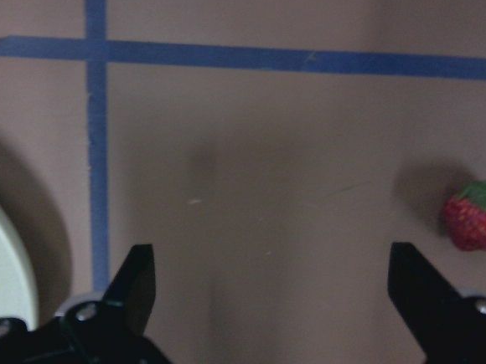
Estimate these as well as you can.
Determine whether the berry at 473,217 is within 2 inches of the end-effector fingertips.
No

